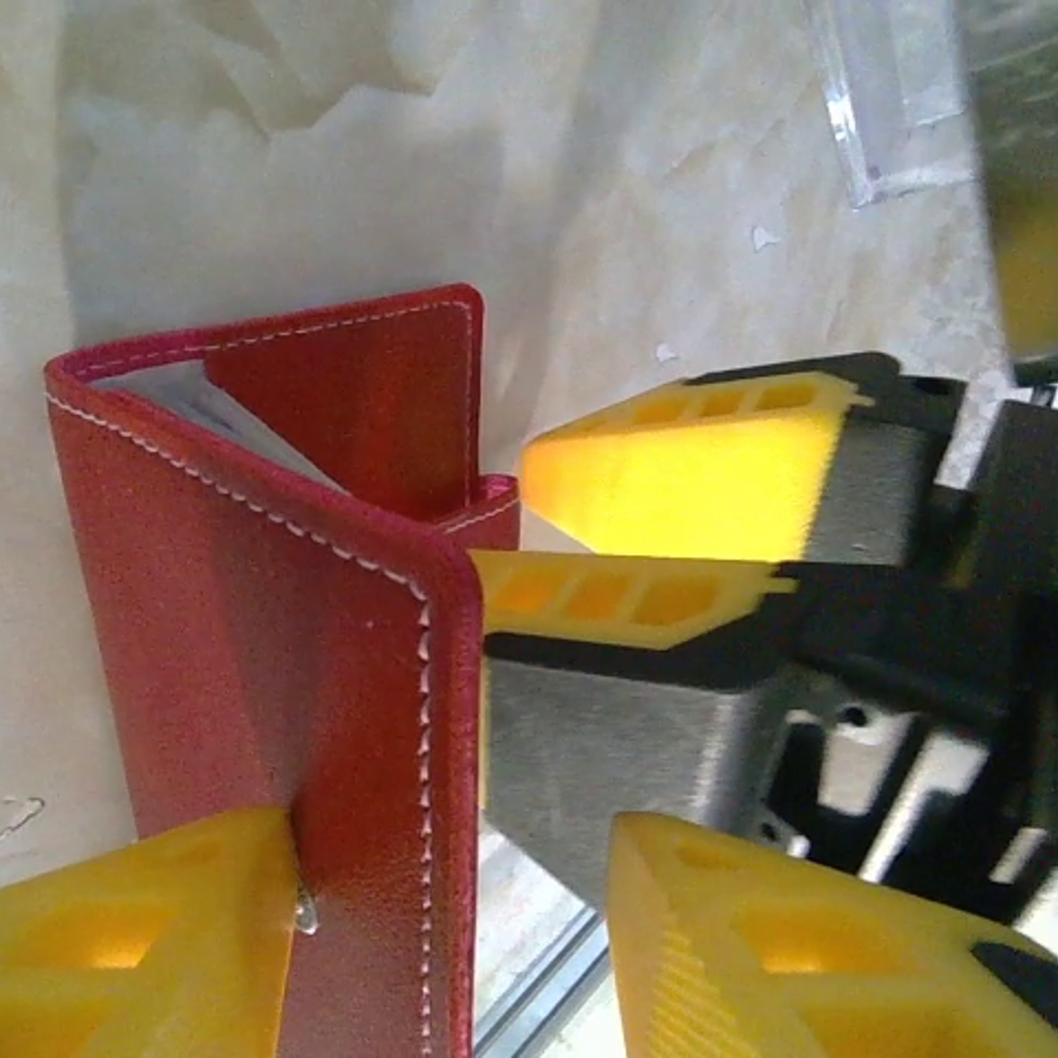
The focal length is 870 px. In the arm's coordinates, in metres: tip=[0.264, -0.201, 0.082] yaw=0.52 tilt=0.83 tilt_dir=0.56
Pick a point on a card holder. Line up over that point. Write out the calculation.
Card holder: pixel (289, 618)
Spot straight below the gripper: (126, 628)
Offset right in the image ≈ -0.011 m, after correcting for the viewing angle (in raw pixels, the point is right of the landing spot)
Offset up in the image ≈ 0.029 m
Image right, in the arm's axes = (cos(yaw), sin(yaw)) = (cos(0.52), sin(0.52)) = (0.868, 0.497)
Image up, in the arm's axes = (-sin(yaw), cos(yaw)) = (-0.497, 0.868)
Move = offset right × image right + offset up × image up = -0.011 × (0.868, 0.497) + 0.029 × (-0.497, 0.868) = (-0.024, 0.020) m
New position = tip + move = (0.264, -0.201) + (-0.024, 0.020) = (0.240, -0.181) m
Distance to move = √((-0.024)² + 0.020²) = 0.031 m
Lined up before the move (within 0.02 m)? 0.031 ≥ 0.02, so no
